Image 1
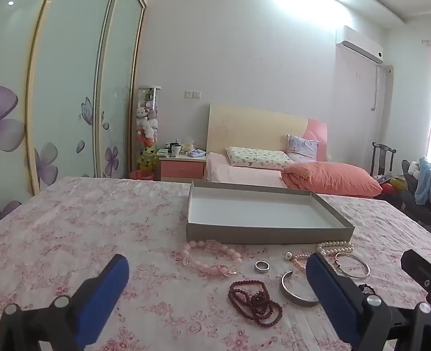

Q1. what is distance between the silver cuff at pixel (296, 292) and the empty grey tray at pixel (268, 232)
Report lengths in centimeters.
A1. 11.5 centimetres

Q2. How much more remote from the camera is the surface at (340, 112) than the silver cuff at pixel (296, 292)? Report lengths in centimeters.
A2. 222.8 centimetres

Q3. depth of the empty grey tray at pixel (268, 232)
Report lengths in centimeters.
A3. 33.5 centimetres

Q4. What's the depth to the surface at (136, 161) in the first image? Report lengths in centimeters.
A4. 227.2 centimetres

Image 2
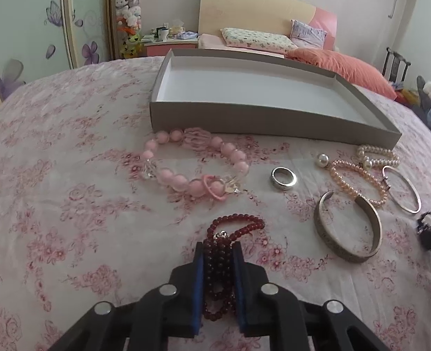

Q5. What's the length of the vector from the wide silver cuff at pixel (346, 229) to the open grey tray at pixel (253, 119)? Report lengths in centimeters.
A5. 12.8 centimetres

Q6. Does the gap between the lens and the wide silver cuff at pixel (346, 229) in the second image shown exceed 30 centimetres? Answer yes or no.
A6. no

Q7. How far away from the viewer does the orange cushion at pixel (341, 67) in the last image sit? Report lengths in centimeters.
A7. 99.9 centimetres

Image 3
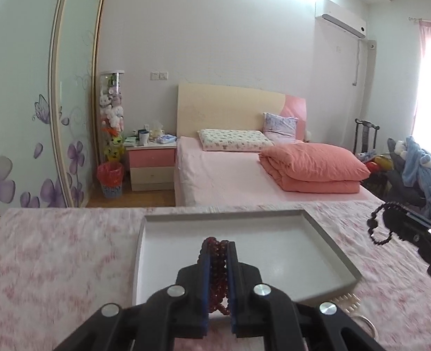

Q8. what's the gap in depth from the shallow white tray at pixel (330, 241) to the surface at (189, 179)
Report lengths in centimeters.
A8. 99.2 centimetres

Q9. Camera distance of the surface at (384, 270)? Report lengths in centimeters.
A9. 29.0 centimetres

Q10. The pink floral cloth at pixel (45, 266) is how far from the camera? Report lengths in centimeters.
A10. 24.9 centimetres

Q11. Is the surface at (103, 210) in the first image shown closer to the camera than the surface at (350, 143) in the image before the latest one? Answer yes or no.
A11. no

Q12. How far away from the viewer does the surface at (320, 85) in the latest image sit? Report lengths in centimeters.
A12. 235.0 centimetres

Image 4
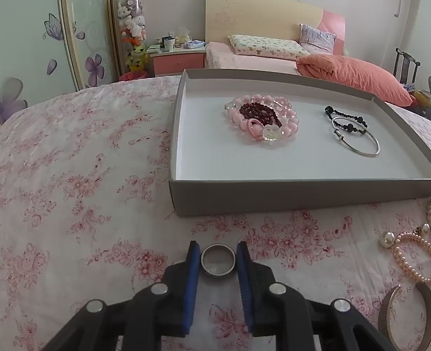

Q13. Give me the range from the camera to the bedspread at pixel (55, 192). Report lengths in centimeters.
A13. 15.5 centimetres

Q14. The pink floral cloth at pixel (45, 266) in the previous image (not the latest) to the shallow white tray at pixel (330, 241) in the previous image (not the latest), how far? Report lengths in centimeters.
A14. 50.6 centimetres

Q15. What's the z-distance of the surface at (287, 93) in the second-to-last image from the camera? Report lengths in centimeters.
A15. 231.4 centimetres

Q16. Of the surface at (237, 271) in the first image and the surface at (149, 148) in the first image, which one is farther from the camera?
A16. the surface at (149, 148) in the first image

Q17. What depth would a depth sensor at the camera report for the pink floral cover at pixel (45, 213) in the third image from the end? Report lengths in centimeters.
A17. 13.0 centimetres

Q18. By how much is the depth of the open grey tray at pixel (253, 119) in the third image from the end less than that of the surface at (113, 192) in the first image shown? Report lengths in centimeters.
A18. 29.9 centimetres

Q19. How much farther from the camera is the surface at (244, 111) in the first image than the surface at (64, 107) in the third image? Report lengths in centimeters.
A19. 106.8 centimetres

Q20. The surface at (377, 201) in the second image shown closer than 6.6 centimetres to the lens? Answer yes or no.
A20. no

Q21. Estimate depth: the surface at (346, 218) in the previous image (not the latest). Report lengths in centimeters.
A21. 46.4 centimetres

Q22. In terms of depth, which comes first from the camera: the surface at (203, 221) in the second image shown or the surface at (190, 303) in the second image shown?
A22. the surface at (190, 303) in the second image shown

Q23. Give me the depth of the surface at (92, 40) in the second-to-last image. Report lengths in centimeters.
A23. 154.3 centimetres

